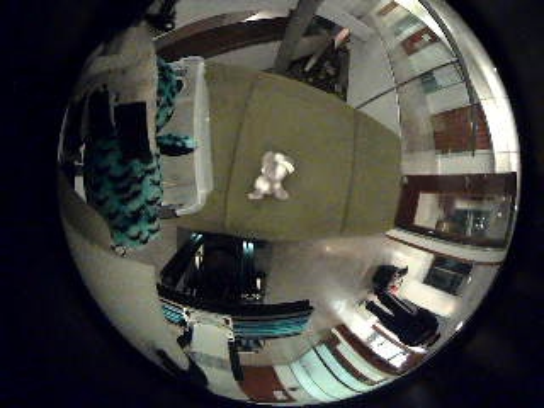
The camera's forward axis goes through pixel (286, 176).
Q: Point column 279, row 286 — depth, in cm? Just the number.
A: 99
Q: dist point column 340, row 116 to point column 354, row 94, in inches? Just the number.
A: 134
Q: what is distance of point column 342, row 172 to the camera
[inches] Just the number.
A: 24
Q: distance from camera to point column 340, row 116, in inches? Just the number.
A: 24
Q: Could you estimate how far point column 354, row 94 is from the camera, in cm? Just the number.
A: 293
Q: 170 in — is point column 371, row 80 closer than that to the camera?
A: Yes
